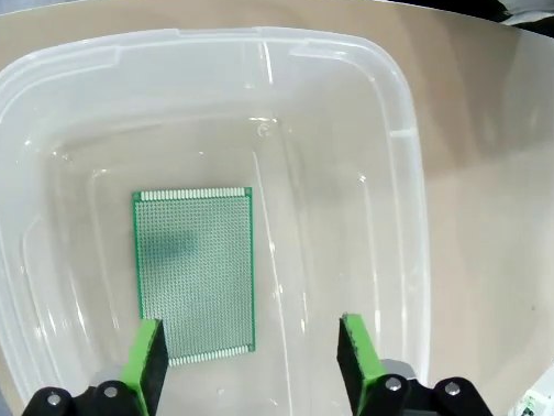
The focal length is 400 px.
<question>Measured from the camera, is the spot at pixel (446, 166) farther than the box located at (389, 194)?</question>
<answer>Yes.</answer>
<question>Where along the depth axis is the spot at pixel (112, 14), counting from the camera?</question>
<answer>22 cm.</answer>
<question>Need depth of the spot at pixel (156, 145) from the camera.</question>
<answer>24 cm.</answer>
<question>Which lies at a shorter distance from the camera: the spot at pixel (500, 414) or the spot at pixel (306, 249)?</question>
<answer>The spot at pixel (306, 249).</answer>
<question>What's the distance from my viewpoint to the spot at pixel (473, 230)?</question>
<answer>40 cm.</answer>
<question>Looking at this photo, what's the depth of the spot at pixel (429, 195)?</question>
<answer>36 cm.</answer>
